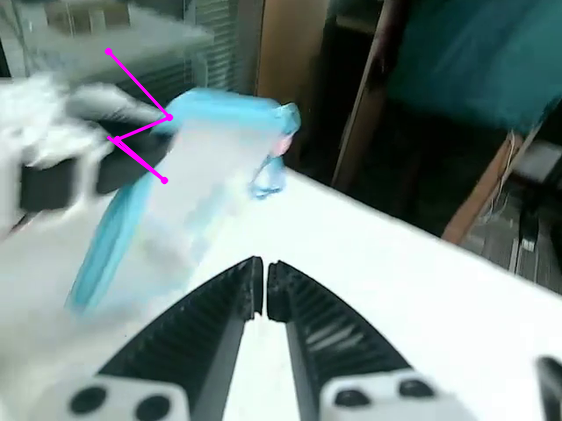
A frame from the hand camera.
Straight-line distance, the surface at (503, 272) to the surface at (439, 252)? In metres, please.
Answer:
0.088 m.
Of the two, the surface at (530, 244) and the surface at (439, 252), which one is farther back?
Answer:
The surface at (530, 244).
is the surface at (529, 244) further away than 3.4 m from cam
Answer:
No.
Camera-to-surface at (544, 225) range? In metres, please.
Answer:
1.923 m.
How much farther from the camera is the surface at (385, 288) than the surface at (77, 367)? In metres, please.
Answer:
0.118 m.
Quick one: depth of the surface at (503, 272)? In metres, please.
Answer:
0.543 m.
